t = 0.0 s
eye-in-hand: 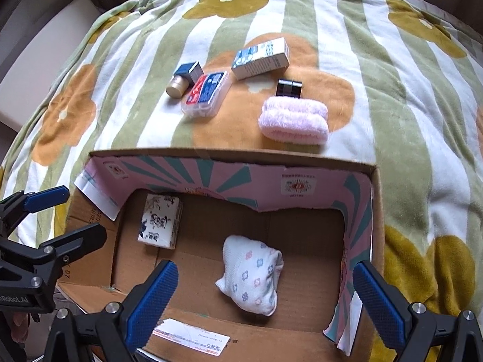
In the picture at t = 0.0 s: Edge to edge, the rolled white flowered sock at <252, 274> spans 5.3 centimeters.
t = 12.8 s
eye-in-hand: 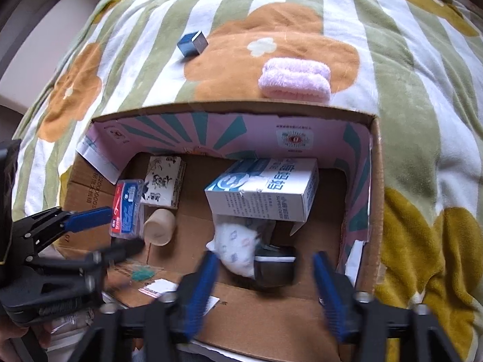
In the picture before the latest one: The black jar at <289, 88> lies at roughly 23.2 centimeters from the camera.
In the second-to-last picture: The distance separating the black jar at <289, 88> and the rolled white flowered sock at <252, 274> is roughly 21.5 centimeters.
